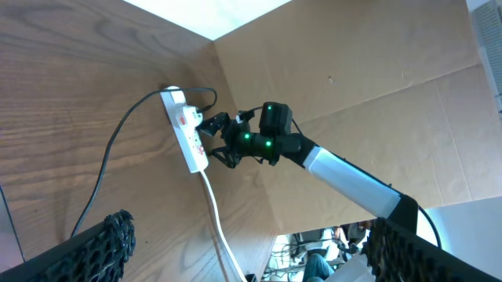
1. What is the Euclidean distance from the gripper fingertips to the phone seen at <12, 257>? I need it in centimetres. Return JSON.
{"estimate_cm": 31.2}
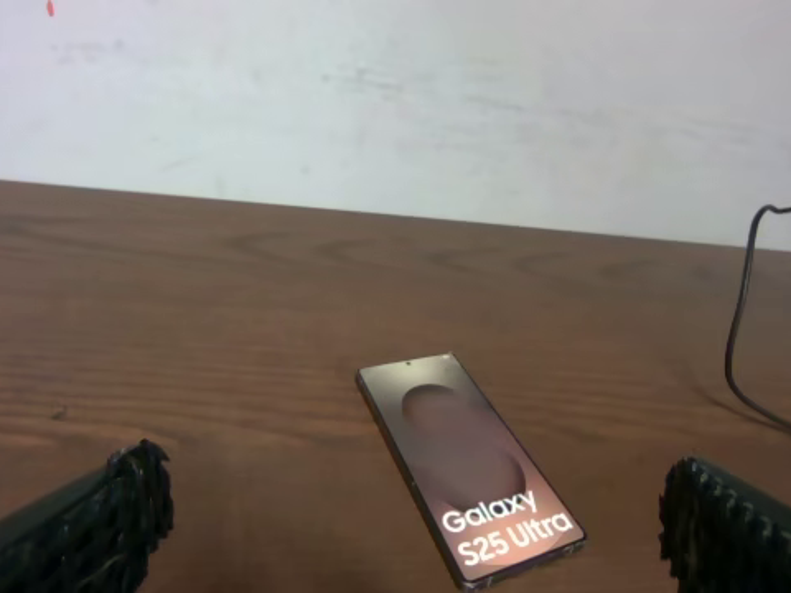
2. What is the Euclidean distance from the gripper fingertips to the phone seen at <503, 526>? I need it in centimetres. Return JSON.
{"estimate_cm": 20.6}
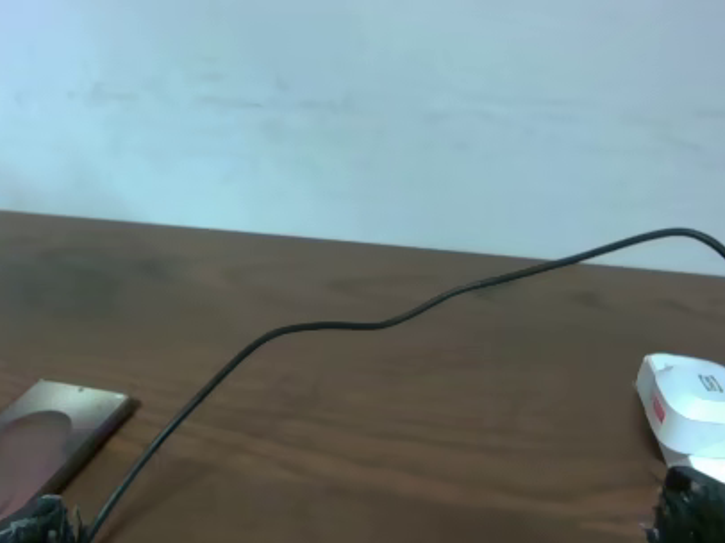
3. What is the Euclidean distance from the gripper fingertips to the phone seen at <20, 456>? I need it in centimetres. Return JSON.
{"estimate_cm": 29.7}
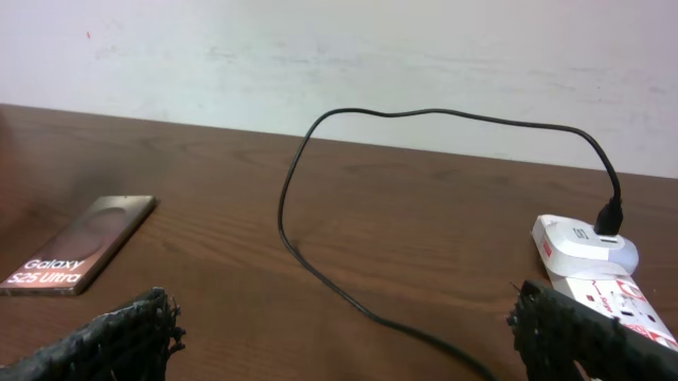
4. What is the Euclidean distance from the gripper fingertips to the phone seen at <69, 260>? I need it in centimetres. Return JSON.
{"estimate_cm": 35.9}
